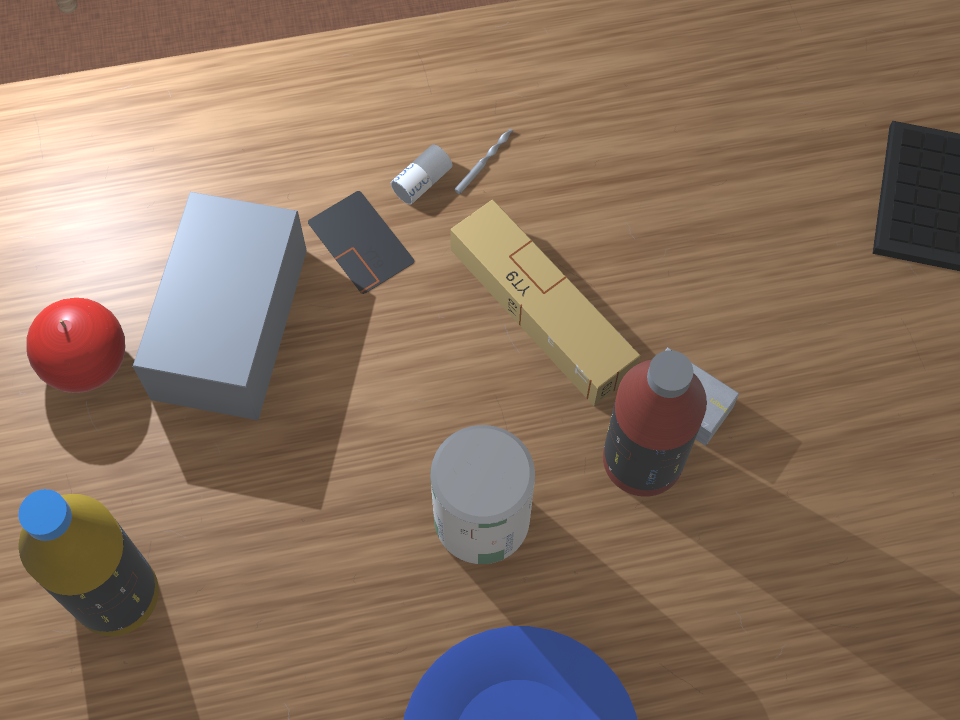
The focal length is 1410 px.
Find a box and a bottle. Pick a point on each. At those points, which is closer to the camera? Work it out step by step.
Box: pixel (222, 306), depth ~ 109.4 cm
Bottle: pixel (654, 424), depth ~ 98.7 cm
Comparison: 98.7 < 109.4
Closer to the camera: bottle
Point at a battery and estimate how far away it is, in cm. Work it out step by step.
Pixel: (421, 174)
Edge pixels: (398, 195), (445, 152)
Apparent size = sqrt((445 - 398)**2 + (195 - 152)**2) = 64 px
Actual size ~ 5.5 cm
Distance from the camera = focal length * actual size / apparent size = 1410 * 5.5 / 64 = 121.2 cm
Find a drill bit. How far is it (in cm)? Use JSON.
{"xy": [481, 163], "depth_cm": 122.0}
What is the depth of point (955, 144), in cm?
121.8
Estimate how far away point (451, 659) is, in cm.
103.8
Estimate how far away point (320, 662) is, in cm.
105.0
